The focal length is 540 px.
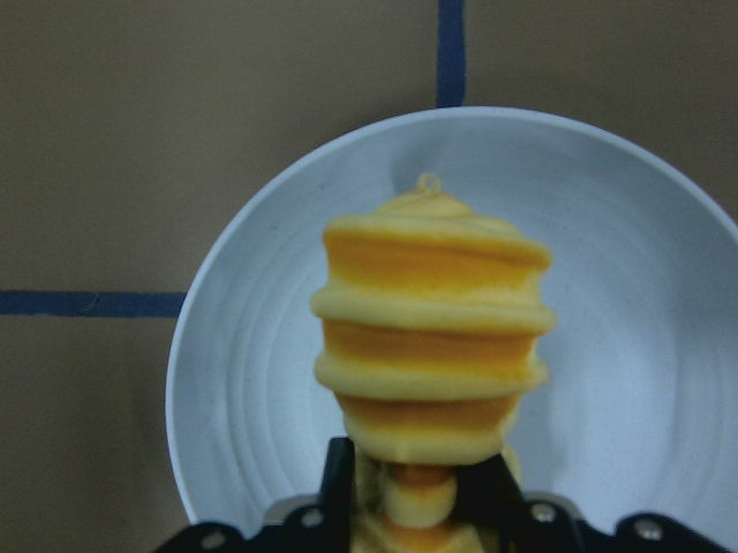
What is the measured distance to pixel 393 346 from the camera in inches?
4.65

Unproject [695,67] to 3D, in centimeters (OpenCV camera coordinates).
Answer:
(10.7, -6.9, 17.6)

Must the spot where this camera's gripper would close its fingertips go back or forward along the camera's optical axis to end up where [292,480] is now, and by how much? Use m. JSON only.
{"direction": "back", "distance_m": 0.029}

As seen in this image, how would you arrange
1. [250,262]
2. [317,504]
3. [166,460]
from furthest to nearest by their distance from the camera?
[166,460] > [250,262] > [317,504]

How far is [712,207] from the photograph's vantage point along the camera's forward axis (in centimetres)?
15.4

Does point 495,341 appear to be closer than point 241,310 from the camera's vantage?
Yes

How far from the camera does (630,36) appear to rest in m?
0.18

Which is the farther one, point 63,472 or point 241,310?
point 63,472

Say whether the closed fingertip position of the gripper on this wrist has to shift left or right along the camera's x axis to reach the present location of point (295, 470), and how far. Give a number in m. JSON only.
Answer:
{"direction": "left", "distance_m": 0.031}

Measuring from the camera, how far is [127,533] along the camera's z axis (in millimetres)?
221

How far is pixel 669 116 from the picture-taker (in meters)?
0.18

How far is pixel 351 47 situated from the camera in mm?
190

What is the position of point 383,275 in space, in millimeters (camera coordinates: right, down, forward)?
(3, 0, 119)

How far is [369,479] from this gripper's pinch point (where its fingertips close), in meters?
0.03

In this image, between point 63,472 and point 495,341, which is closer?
point 495,341

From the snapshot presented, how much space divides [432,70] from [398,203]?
0.226 ft

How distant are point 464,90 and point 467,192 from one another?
3.6 centimetres

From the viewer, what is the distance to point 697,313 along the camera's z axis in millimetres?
174

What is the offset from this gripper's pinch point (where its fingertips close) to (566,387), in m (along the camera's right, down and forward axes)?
(0.058, -0.018, 0.031)

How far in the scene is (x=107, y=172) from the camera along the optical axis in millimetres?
206

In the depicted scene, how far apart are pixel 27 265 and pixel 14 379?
48 millimetres

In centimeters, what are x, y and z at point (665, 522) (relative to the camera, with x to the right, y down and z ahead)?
(5.8, 4.8, 10.4)

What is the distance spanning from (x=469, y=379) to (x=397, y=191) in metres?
0.08

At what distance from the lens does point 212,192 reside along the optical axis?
0.20 metres

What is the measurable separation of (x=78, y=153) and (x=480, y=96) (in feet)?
0.50

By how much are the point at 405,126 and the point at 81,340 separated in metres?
0.15

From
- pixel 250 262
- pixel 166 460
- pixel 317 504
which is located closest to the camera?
pixel 317 504
